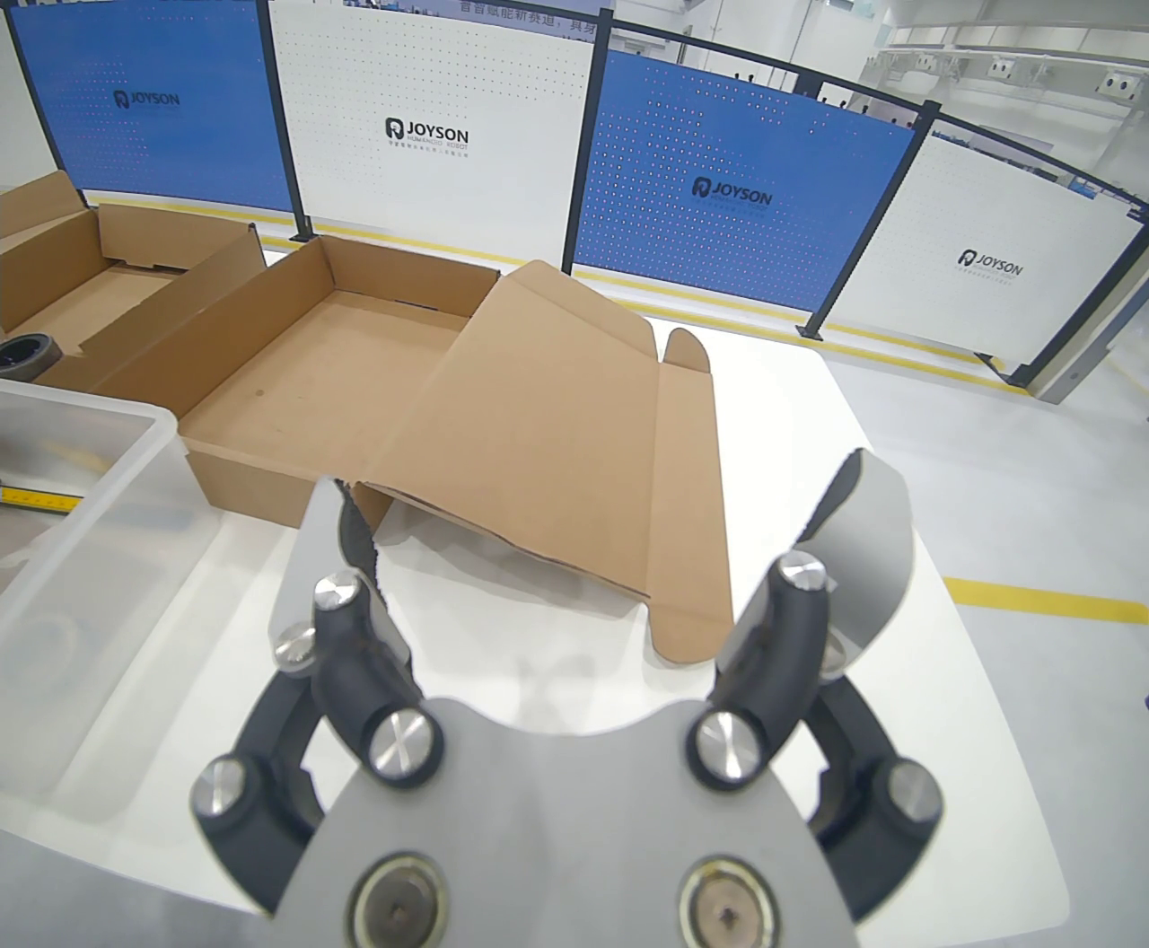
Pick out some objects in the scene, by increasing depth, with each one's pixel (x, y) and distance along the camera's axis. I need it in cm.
1. open brown cardboard box: [529, 408], 35.5 cm
2. white partition panel: [445, 133], 200.0 cm
3. blue partition panel: [696, 179], 204.2 cm
4. white partition panel: [976, 251], 208.0 cm

